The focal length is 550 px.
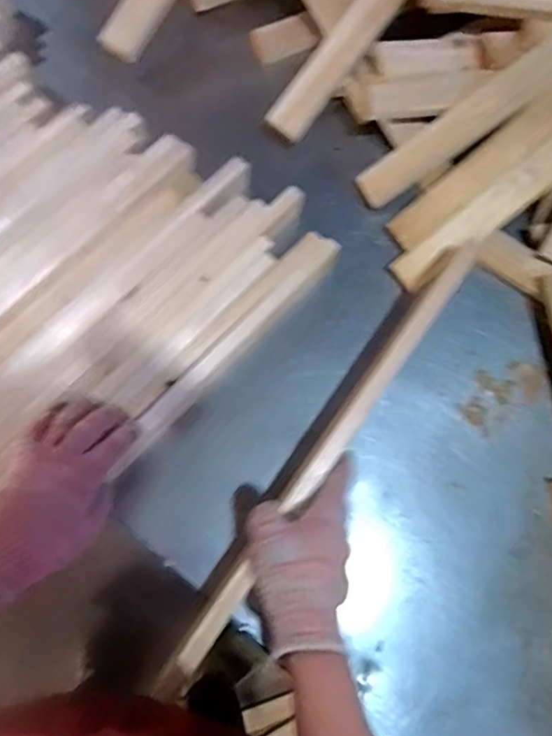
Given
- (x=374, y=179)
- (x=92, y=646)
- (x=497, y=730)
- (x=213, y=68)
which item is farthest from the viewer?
(x=92, y=646)

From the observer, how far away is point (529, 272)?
61.0 centimetres

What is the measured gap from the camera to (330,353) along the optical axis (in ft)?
2.000

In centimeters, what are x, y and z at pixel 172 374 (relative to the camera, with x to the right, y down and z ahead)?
(-10.3, 0.7, 55.2)

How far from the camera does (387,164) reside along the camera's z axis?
627 mm

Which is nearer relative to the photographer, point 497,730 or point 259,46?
point 497,730

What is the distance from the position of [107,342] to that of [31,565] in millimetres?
216

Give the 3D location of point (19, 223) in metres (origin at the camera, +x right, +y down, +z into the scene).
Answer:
(-0.271, -0.153, 0.584)

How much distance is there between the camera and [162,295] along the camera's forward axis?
570mm

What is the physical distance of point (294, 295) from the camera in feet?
1.932

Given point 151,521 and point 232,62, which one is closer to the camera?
point 151,521

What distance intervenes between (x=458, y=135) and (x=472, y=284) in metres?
0.162

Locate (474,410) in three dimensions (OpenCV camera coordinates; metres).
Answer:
(0.216, 0.046, 0.599)

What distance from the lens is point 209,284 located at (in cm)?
57.6

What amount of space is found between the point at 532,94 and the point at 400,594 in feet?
1.755

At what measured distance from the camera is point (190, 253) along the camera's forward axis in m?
0.584

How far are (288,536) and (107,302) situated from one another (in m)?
0.301

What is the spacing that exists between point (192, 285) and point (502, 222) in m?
0.339

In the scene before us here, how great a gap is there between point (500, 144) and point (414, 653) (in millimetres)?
531

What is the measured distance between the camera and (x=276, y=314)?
0.589 m

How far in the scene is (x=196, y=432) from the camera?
1.964 ft

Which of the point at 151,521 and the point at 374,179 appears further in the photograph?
the point at 374,179

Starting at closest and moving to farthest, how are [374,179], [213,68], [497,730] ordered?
[497,730] < [374,179] < [213,68]
